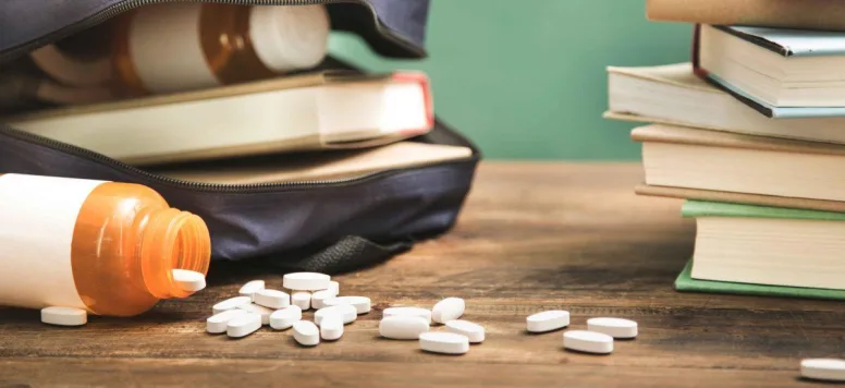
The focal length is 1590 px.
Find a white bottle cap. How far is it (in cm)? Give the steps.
Location: (290, 35)
Opposite edges: (249, 33), (328, 38)
Span in the image = sqrt((328 - 249)^2 + (38 - 33)^2) = 79 px
Physical span ≈ 3.3 cm
Depth = focal length * physical span / span in the image = 1590 * 3.3 / 79 = 66.4 cm
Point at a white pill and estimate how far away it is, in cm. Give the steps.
Location: (443, 342)
Opposite edges: (419, 340), (468, 344)
Span in the image = sqrt((468 - 419)^2 + (344 - 340)^2) = 49 px
Physical span ≈ 1.7 cm
Depth = focal length * physical span / span in the image = 1590 * 1.7 / 49 = 55.2 cm
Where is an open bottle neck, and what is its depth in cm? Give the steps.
Location: (172, 250)
Opposite edges: (158, 298), (183, 211)
Span in the image = sqrt((183 - 158)^2 + (298 - 211)^2) = 91 px
Physical span ≈ 3.3 cm
Depth = focal length * physical span / span in the image = 1590 * 3.3 / 91 = 57.7 cm
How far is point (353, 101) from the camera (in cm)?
67.0
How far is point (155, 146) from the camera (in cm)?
67.0
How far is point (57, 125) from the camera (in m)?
0.685
